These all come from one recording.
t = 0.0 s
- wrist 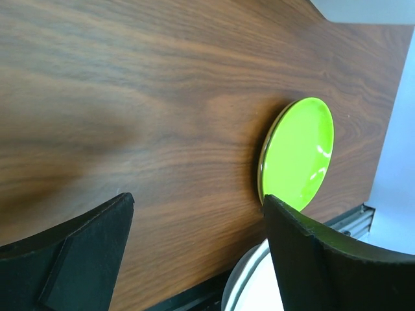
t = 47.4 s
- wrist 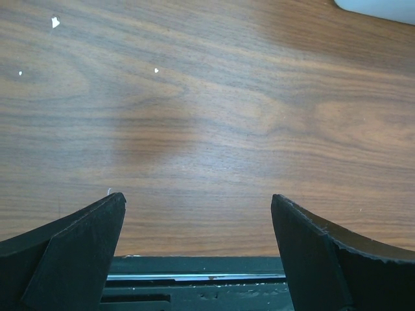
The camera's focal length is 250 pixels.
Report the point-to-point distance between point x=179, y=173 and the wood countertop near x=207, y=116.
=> About 65 millimeters.
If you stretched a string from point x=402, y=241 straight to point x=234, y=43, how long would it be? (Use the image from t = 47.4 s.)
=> About 374 millimeters.
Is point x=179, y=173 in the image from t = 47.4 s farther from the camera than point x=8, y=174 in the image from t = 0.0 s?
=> Yes.
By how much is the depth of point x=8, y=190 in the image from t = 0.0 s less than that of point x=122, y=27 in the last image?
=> 79 millimeters.
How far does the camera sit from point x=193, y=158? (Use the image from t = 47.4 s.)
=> About 262 millimeters.
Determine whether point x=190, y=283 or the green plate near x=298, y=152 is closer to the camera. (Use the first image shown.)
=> Point x=190, y=283.
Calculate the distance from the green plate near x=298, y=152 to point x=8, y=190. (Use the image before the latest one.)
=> About 301 millimeters.
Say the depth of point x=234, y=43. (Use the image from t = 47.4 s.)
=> About 245 millimeters.
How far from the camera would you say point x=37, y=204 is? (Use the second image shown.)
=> About 235 millimeters.
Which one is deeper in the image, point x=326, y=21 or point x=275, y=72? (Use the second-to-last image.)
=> Point x=326, y=21.
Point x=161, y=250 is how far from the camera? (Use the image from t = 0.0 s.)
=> About 224 millimeters.
